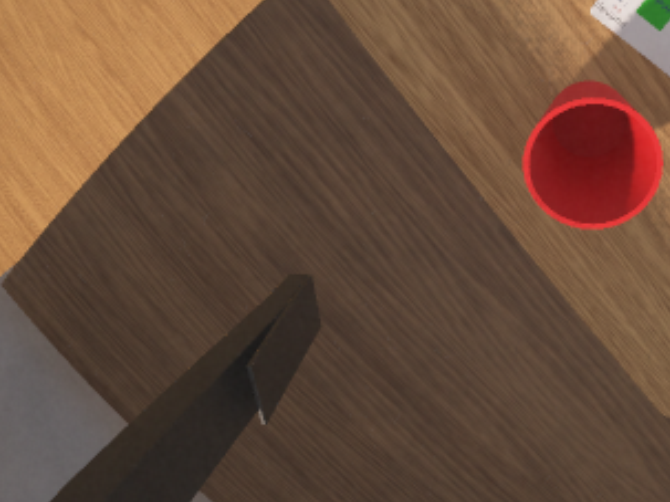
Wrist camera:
1. In this picture, how far from the camera is the cup at (591,158) (meters)? Leave out the unit.
0.413
2. In this picture, how far from the camera is the spot at pixel (458,489) (meters)? Leave out the unit.
0.574
3. In this picture, how far from the camera is the spot at pixel (520,200) (meters)? Leave out the unit.
0.444
4. In this picture, how far from the camera is the spot at pixel (377,5) (meters)? Leave out the unit.
0.416
5. In this picture, how far from the camera is the spot at pixel (589,478) (meters)? Leave out the unit.
0.535
6. In this picture, how far from the camera is the spot at pixel (195,1) (meters)? Leave out the unit.
1.388
7. From where this photo was taken, how far away is the spot at pixel (43,242) (meters)? Leave out the unit.
0.579
8. Checking: how far is the cup at (591,158) from the spot at pixel (377,5) (meters)? Leave out the unit.
0.157
